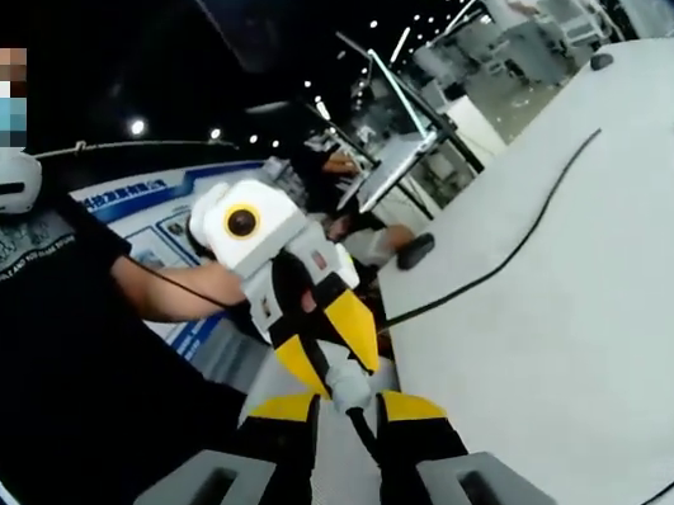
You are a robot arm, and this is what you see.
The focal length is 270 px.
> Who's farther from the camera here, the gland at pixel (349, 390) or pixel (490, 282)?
Of the gland at pixel (349, 390) and pixel (490, 282), the more remote from the camera is pixel (490, 282).
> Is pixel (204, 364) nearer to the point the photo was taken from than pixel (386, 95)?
nope
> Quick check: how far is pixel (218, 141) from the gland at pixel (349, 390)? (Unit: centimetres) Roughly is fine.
From pixel (218, 141) to the gland at pixel (349, 390) it is 390 cm.
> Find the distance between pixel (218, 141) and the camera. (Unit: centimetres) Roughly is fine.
In this image, the depth of pixel (218, 141) is roughly 326 cm.
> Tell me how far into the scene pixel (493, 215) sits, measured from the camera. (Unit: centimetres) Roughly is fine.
Along the camera's viewing axis, pixel (493, 215) is 42 cm out.
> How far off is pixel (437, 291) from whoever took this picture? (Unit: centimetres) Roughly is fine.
Pixel (437, 291) is at a depth of 42 cm.
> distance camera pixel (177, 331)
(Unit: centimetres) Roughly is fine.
The image puts pixel (177, 331) at a depth of 136 cm.
